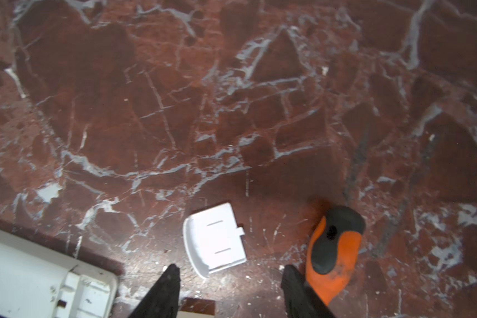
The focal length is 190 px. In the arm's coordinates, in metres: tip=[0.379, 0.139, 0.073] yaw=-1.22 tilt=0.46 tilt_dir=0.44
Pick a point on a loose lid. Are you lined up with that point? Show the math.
Loose lid: at (214, 238)
Where the gripper would land: (229, 229)
Error right in the picture: about -0.013 m
Error up in the picture: about -0.007 m
Picture right, in the arm's axes = (cos(yaw), sin(yaw)) = (cos(-1.22), sin(-1.22)) = (0.344, -0.939)
Picture up, in the arm's axes = (-sin(yaw), cos(yaw)) = (0.939, 0.344)
Move = error right * picture right + error up * picture up = -0.013 * (0.344, -0.939) + (-0.007) * (0.939, 0.344) = (-0.011, 0.010) m
New position = tip + move = (0.379, 0.139) + (-0.011, 0.010) = (0.368, 0.149) m
Length of the move = sqrt((-0.011)^2 + 0.010^2) = 0.015 m
Lined up (within 0.02 m)? 0.015 < 0.02, so yes
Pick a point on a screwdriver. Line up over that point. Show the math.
Screwdriver: at (335, 246)
Where the gripper would land: (229, 229)
Error right in the picture: about 0.076 m
Error up in the picture: about -0.003 m
Picture right, in the arm's axes = (cos(yaw), sin(yaw)) = (cos(-1.22), sin(-1.22)) = (0.344, -0.939)
Picture up, in the arm's axes = (-sin(yaw), cos(yaw)) = (0.939, 0.344)
Move = error right * picture right + error up * picture up = 0.076 * (0.344, -0.939) + (-0.003) * (0.939, 0.344) = (0.023, -0.072) m
New position = tip + move = (0.379, 0.139) + (0.023, -0.072) = (0.402, 0.067) m
Length of the move = sqrt(0.023^2 + (-0.072)^2) = 0.076 m
Already lined up (within 0.02 m)? 0.076 >= 0.02, so no
